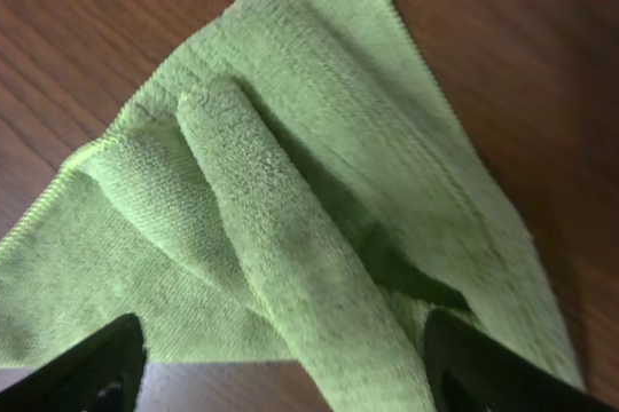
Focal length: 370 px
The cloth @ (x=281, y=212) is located 2.3in from the end effector's fingertips.
